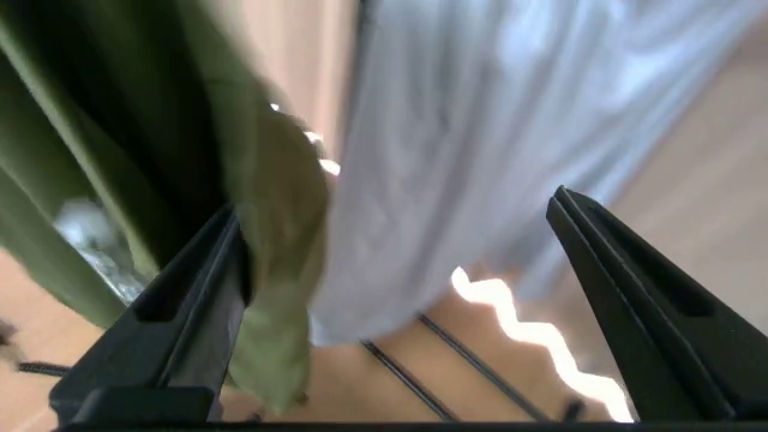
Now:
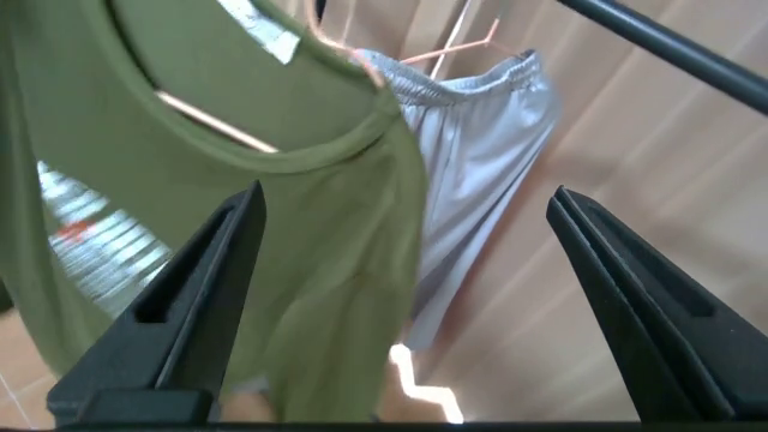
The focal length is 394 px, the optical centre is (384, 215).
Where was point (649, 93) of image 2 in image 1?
out of view
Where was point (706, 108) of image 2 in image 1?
out of view
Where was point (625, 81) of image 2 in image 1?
out of view
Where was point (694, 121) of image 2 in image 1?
out of view
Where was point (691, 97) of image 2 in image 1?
out of view
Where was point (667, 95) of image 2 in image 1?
out of view
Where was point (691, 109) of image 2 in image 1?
out of view
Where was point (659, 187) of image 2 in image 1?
out of view
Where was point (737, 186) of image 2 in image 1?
out of view
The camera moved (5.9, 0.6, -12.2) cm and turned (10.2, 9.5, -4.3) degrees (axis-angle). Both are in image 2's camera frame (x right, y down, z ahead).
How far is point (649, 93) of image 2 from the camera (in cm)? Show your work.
In image 1: out of view, so can't triangulate
Estimated depth ≈ 59.0 cm
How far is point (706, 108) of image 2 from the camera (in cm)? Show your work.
In image 1: out of view, so can't triangulate
Estimated depth ≈ 56.6 cm
